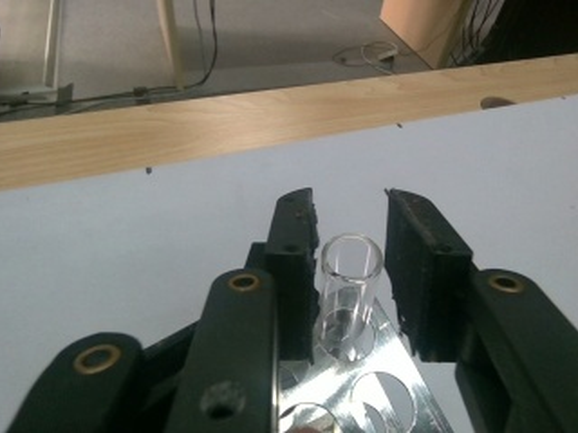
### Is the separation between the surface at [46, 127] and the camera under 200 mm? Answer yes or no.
No.

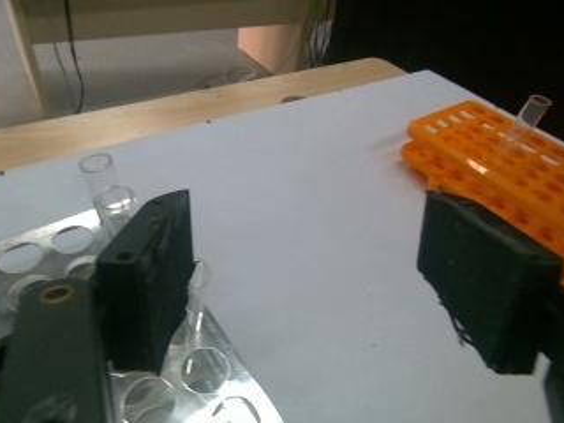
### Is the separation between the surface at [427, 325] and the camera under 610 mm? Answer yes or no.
Yes.

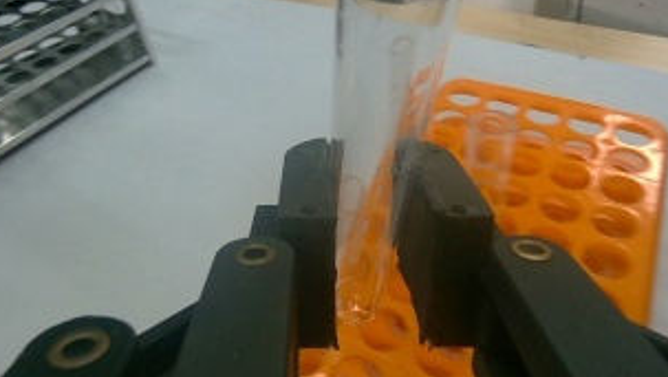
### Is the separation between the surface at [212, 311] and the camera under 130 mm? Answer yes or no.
Yes.

